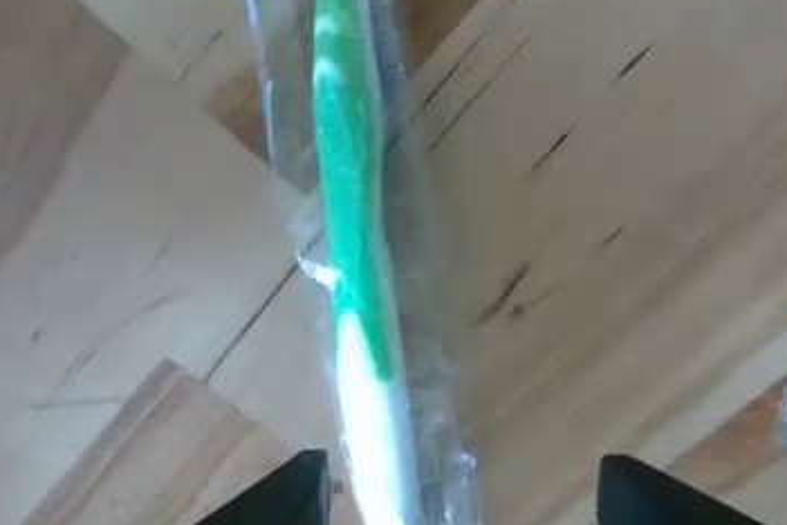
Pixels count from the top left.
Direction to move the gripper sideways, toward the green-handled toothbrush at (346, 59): left.
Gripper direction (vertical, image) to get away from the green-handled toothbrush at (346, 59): down.
